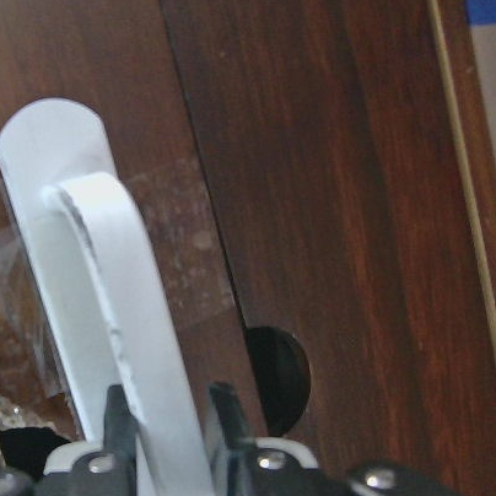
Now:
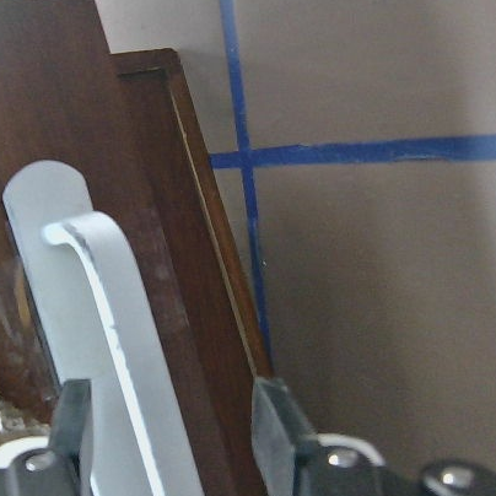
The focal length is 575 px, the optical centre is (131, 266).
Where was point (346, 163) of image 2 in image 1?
out of view
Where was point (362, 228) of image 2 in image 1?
out of view
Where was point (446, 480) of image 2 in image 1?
on the gripper
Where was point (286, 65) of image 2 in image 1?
out of view
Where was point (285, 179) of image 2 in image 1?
out of view
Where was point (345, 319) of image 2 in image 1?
out of view
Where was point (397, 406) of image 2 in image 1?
out of view
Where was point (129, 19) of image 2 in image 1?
out of view
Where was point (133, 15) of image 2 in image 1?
out of view
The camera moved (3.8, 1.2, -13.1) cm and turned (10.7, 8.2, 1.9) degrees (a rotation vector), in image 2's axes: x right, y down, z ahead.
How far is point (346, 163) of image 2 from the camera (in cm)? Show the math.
Match in image 1: out of view, so can't triangulate
Depth ≈ 26.8 cm
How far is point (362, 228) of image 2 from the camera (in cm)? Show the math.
Match in image 1: out of view, so can't triangulate
Depth ≈ 27.2 cm
